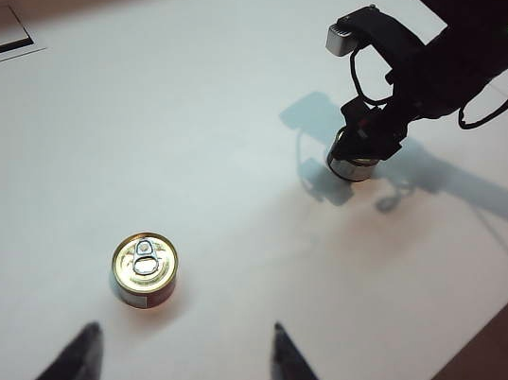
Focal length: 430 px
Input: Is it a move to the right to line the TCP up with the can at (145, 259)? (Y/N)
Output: N
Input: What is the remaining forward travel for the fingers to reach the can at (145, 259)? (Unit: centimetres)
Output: 21 centimetres ahead.
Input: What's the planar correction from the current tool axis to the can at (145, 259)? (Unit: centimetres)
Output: You'd move 6 centimetres to the left and 16 centimetres down.
